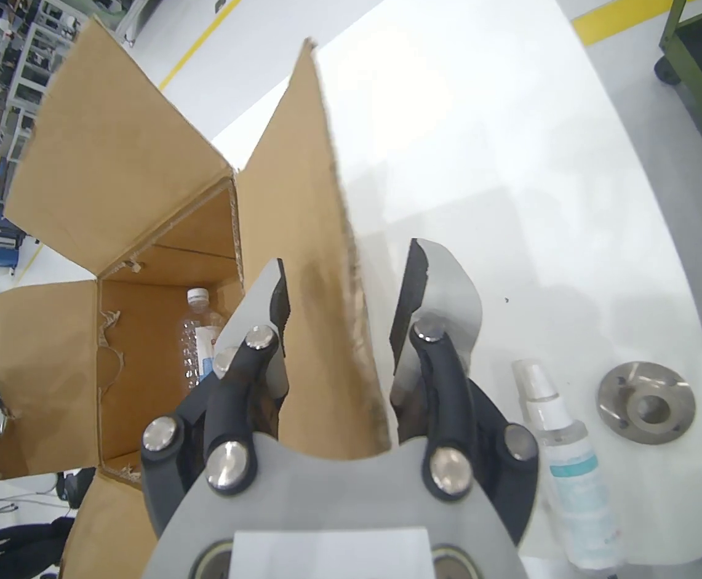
the round metal flange at (646,408) observed depth ... 185 mm
direct distance the small spray bottle at (566,459)–the round metal flange at (646,408) ... 63 mm
the small spray bottle at (566,459) observed depth ... 192 mm
